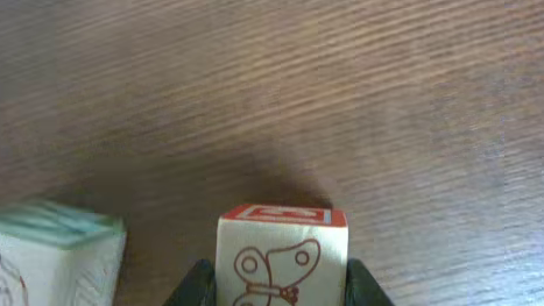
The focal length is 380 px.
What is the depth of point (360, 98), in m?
0.123
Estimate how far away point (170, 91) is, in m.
0.128
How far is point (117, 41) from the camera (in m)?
0.130
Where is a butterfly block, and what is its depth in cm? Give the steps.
Location: (282, 243)
Edge pixels: (217, 278), (344, 278)
Size in pixels = 344 - 217 = 127 px
Physical size ≈ 2.8 cm
Depth = focal length × physical size / size in pixels = 380 × 2.8 / 127 = 8.4 cm
